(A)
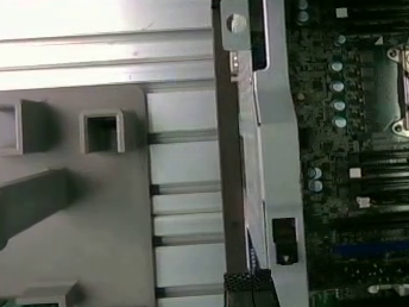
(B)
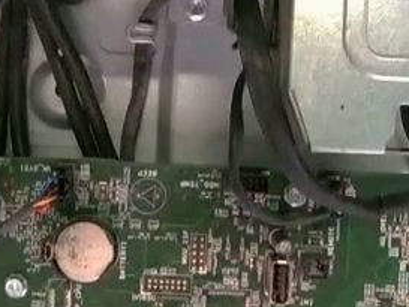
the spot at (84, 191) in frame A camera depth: 369 millimeters
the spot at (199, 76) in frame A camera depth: 366 millimeters
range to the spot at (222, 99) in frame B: 218 millimeters
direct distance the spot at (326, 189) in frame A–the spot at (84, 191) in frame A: 183 millimeters
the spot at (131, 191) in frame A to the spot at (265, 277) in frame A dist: 222 millimeters
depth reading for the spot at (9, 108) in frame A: 342 millimeters
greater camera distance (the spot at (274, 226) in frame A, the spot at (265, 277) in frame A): The spot at (274, 226) in frame A
